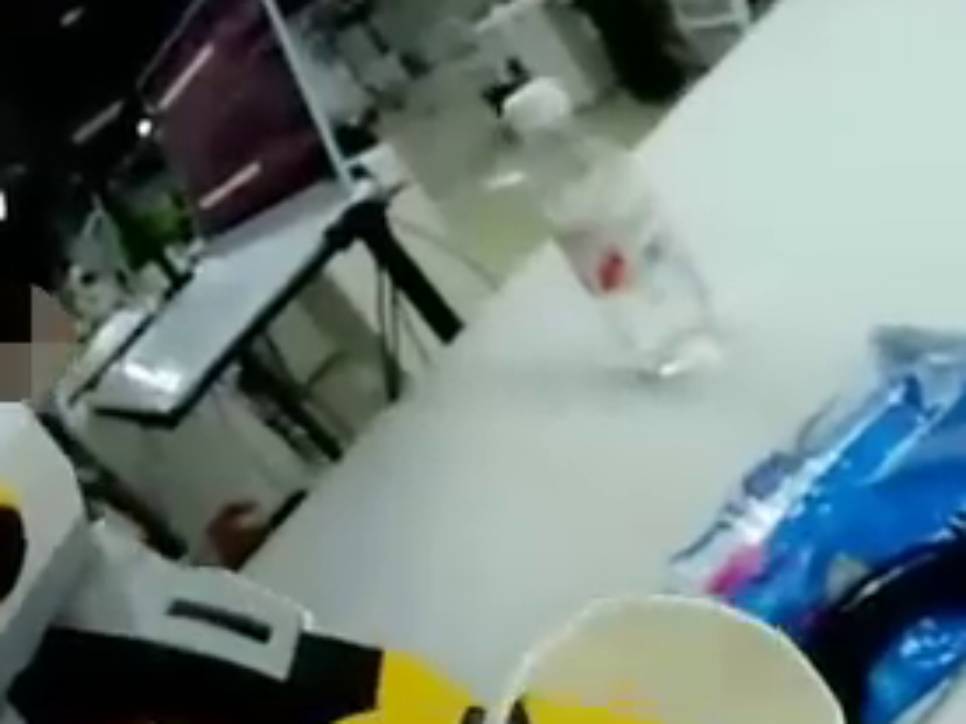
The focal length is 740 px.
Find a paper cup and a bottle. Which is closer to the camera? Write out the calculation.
Paper cup: at (677, 662), depth: about 11.6 cm
Bottle: at (593, 194), depth: about 36.8 cm
Comparison: 11.6 < 36.8
Closer to the camera: paper cup
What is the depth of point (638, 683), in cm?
11.4
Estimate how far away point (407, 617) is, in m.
0.385
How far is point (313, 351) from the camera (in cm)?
226.1
